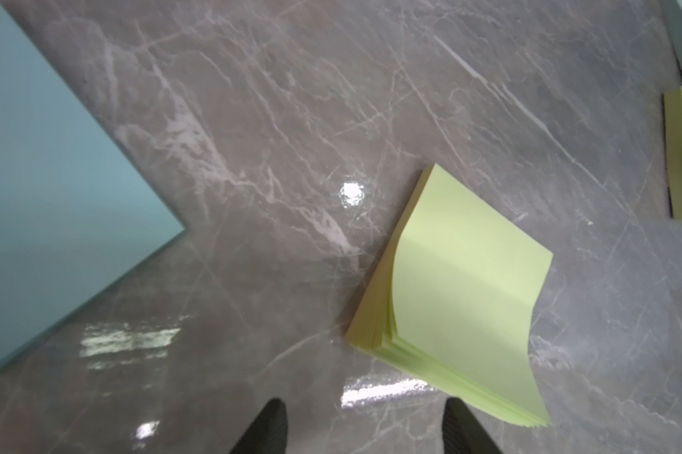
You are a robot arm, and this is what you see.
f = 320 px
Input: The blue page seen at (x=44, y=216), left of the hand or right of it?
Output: left
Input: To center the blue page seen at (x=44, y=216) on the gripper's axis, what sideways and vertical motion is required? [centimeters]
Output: left by 9.2, up by 5.1
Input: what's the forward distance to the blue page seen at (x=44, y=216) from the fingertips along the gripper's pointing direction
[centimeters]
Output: 2.1
